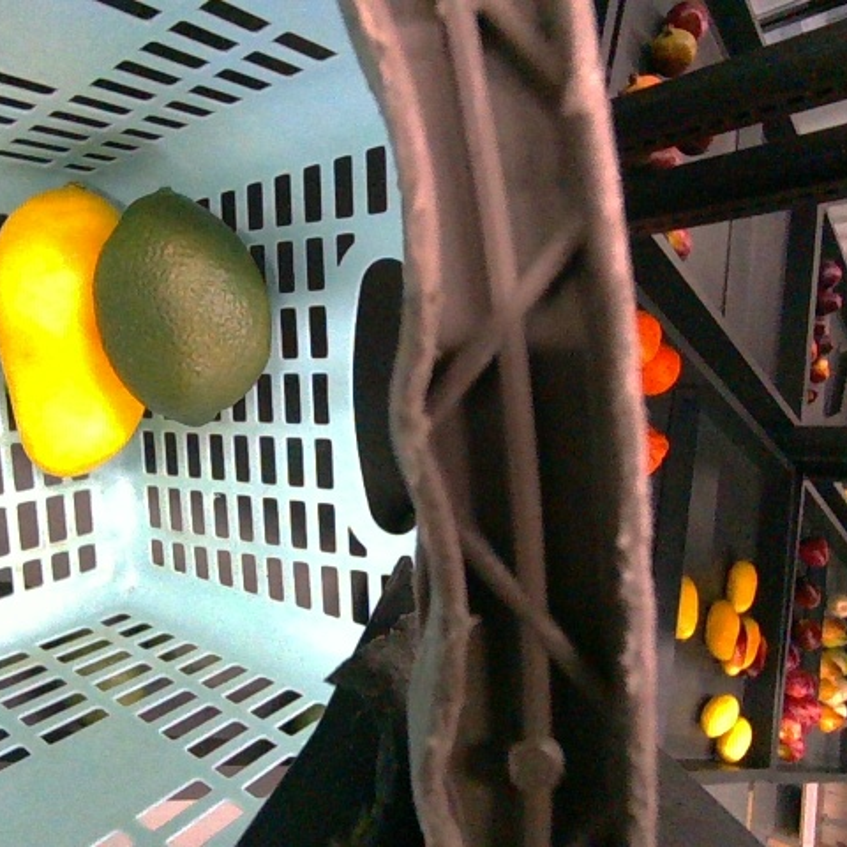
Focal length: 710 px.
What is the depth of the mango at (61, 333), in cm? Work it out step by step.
Real size: about 10.9 cm
Edge pixels: (44, 192), (80, 476)
Apparent size = sqrt((80 - 44)^2 + (476 - 192)^2) = 286 px
Depth = focal length * real size / apparent size = 710 * 10.9 / 286 = 27.1 cm
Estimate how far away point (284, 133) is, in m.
0.251
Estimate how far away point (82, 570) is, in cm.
32.7
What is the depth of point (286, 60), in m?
0.216
